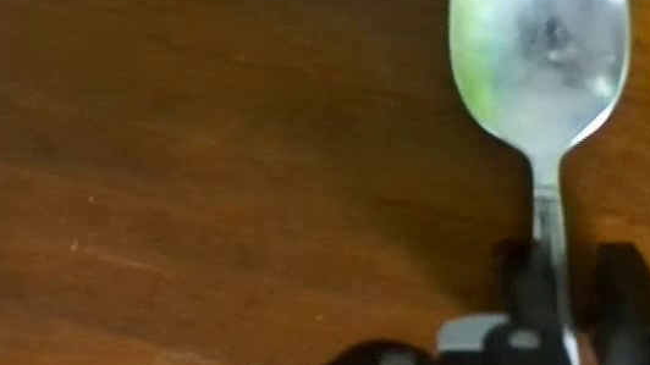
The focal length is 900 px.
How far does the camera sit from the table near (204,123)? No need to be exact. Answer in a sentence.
From where the picture was taken, the table near (204,123) is about 18 cm away.
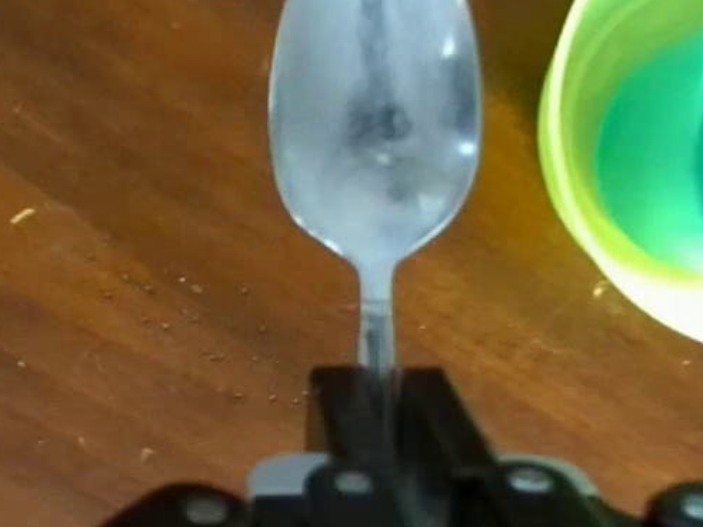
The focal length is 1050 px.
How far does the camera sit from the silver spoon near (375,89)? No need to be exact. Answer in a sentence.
From where the picture was taken, the silver spoon near (375,89) is about 17 cm away.
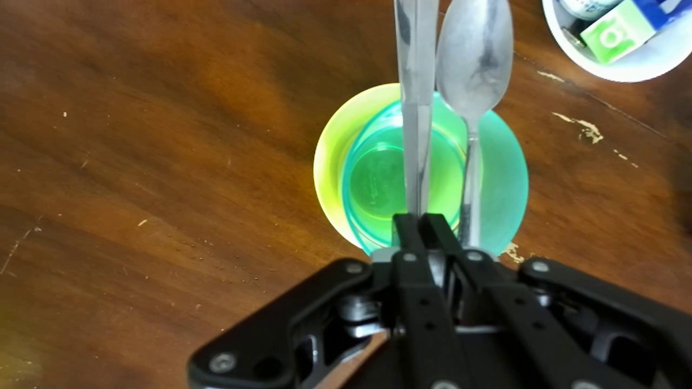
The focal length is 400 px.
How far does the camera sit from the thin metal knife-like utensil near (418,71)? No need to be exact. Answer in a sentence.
From where the picture was taken, the thin metal knife-like utensil near (418,71) is about 16 cm away.
